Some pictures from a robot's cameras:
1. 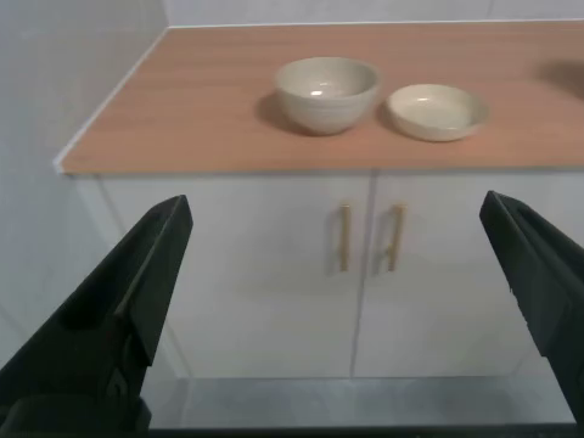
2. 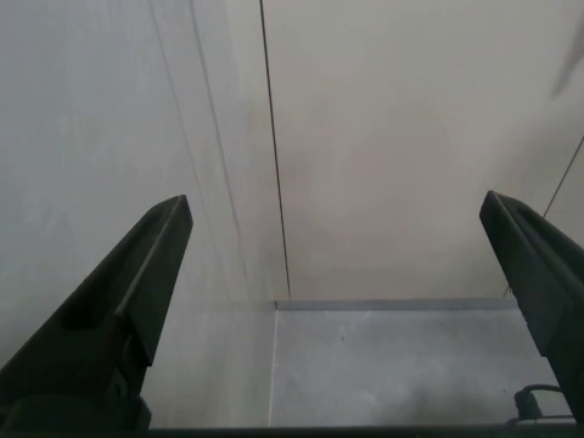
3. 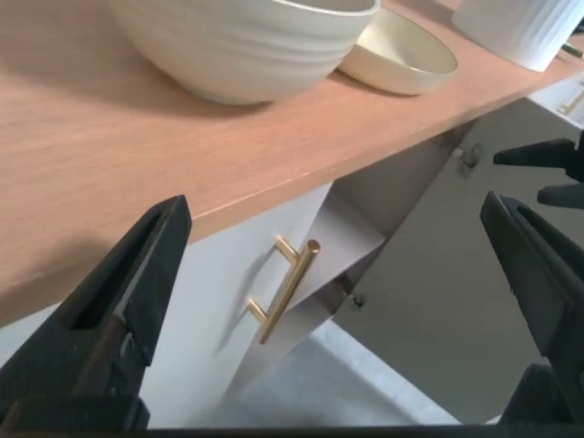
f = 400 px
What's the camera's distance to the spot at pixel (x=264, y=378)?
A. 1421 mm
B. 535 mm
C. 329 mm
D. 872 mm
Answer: D.
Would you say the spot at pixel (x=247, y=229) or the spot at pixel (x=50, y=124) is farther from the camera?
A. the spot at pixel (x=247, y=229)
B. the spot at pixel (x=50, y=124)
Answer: A.
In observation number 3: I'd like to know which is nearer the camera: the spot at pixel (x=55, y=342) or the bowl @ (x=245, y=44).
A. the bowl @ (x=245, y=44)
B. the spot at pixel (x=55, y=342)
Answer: B.
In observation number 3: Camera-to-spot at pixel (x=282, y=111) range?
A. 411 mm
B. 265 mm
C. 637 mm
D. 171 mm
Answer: B.
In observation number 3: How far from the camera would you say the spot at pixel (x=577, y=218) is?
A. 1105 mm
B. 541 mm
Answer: B.
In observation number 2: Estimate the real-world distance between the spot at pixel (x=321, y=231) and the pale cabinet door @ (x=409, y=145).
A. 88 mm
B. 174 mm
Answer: B.
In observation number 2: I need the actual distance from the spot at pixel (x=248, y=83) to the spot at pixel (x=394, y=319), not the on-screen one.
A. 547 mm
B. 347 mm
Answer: A.
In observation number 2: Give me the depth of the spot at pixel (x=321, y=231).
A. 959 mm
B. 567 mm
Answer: B.
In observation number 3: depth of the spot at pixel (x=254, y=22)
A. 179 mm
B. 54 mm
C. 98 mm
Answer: A.
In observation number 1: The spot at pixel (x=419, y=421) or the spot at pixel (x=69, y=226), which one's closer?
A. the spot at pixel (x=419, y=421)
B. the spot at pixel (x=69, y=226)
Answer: B.
